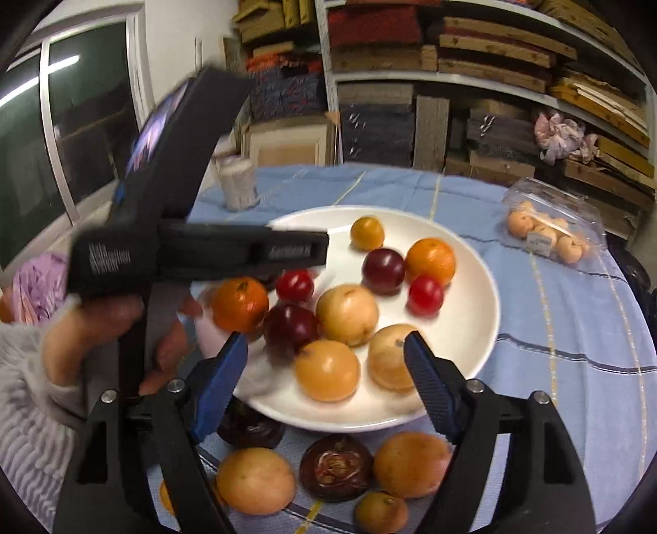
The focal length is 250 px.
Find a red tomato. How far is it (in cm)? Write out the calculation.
Position in the image: (425, 291)
Endpoints: (423, 316), (428, 276)
Apparent size = sqrt((428 - 423)**2 + (316 - 276)**2) = 40 px
Actual size ~ 3.2 cm
Distance from the camera = focal length * actual size / apparent size = 250 * 3.2 / 40 = 20.0 cm
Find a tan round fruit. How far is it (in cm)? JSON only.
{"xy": [327, 368], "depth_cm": 14.1}
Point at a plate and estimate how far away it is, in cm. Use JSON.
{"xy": [462, 334], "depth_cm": 17.2}
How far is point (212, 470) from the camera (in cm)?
11.7
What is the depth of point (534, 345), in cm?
16.0
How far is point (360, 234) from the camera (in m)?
0.268
